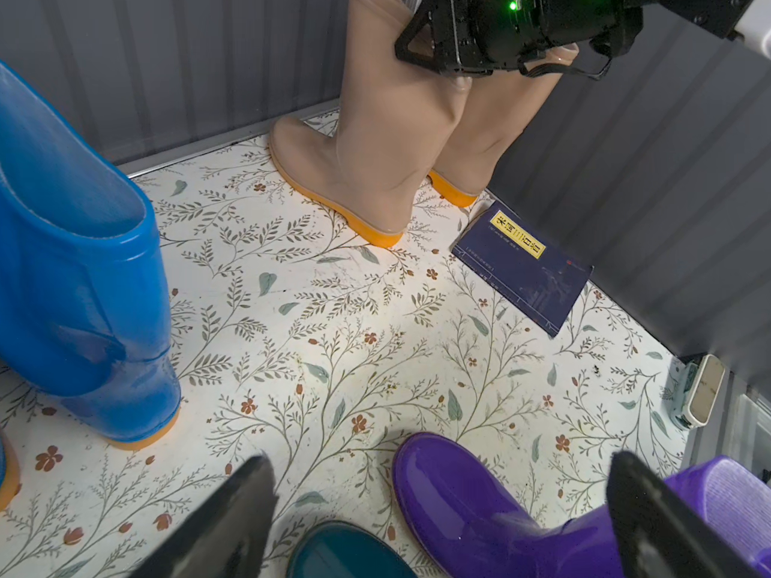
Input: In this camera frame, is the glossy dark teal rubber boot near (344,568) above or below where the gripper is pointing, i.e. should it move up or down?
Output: down
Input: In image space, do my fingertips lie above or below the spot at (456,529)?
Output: above
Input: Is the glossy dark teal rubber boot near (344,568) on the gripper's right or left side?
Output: left
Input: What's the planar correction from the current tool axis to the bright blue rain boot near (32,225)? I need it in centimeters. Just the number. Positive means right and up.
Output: [-15.3, 2.5]
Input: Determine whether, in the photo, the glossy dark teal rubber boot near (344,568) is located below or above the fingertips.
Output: below
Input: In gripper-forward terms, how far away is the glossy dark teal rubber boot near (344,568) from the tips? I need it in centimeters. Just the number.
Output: 10.2
